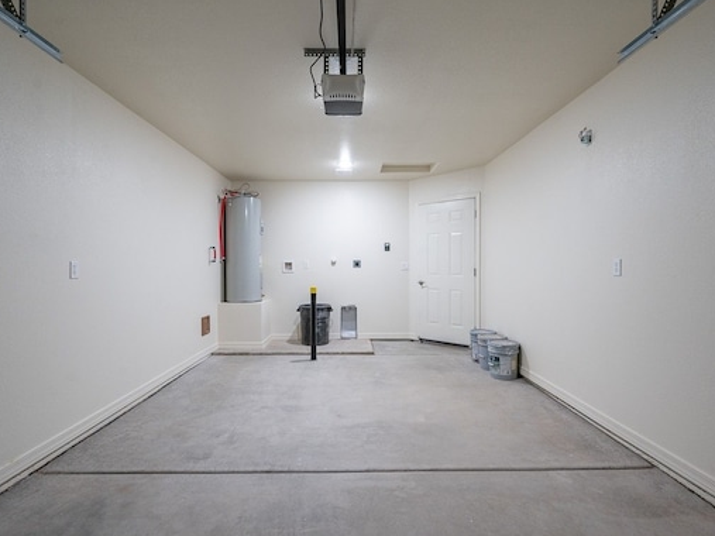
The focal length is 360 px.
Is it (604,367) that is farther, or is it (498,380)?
(498,380)

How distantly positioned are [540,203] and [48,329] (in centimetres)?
396

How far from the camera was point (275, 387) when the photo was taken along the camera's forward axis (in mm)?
3497

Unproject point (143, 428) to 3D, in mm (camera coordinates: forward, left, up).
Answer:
(2623, 1546, -1159)

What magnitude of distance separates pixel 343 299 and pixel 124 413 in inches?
131

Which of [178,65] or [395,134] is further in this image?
[395,134]

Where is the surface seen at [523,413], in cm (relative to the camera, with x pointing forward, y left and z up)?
(282, -131, -115)

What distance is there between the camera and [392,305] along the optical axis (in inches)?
224

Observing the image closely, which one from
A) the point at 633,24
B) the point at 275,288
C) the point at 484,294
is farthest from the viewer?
the point at 275,288

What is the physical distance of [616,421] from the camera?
2395 mm

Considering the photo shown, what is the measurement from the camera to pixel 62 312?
2.34 meters

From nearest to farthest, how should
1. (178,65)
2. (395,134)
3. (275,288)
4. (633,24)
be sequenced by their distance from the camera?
(633,24)
(178,65)
(395,134)
(275,288)

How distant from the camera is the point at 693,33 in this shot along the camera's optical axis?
187 cm

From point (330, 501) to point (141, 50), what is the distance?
2783mm

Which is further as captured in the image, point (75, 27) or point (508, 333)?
point (508, 333)

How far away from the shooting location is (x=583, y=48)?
2.21 m

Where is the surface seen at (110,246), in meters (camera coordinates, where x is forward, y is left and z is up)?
(2.83, 1.90, 0.17)

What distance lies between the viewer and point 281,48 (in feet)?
7.35

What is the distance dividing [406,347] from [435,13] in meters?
4.05

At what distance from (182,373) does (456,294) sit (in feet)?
11.7

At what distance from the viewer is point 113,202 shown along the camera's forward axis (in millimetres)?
2885

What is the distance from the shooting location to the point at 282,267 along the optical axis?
5.67m

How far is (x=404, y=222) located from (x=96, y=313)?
4163mm
